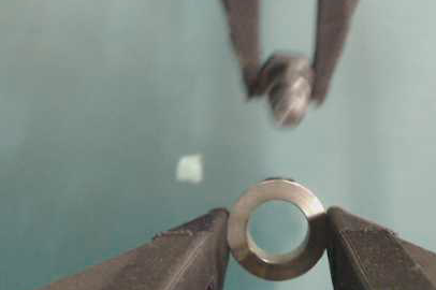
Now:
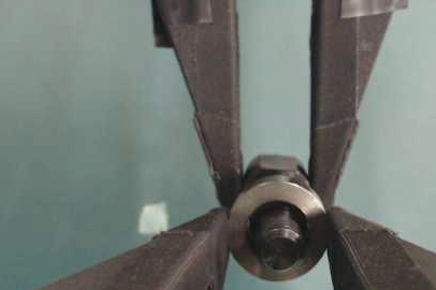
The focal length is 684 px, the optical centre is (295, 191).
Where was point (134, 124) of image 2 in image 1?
[173, 91]
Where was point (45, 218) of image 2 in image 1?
[100, 164]
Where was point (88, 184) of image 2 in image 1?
[135, 138]
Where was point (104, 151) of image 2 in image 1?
[148, 113]
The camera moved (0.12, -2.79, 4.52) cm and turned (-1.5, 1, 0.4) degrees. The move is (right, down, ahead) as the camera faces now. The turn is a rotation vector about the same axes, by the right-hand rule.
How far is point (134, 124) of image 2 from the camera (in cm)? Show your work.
Same point in image 1: (173, 91)
Lens distortion: small
Without the rotation = (173, 91) rotated by (1.5, -1, -0.4) degrees = (159, 73)
Disparity in y = 73 - 124 = -51 px
Pixels from centre = 73 - 191 = -118 px
Depth = (focal length * move down - pixels from centre * move ahead) / disparity = (684 * (-2.79) - (-118) * 4.52) / (-51) = (-1908.36 - (-533.36)) / (-51) = -1375 / (-51) = 27.0 cm
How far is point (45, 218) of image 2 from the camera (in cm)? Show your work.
Same point in image 1: (100, 164)
Lens distortion: small
Without the rotation = (100, 164) rotated by (1.5, -1, -0.4) degrees = (87, 147)
Disparity in y = 147 - 218 = -71 px
Pixels from centre = 147 - 191 = -44 px
Depth = (focal length * move down - pixels from centre * move ahead) / disparity = (684 * (-2.79) - (-44) * 4.52) / (-71) = (-1908.36 - (-198.88)) / (-71) = -1709.48 / (-71) = 24.1 cm
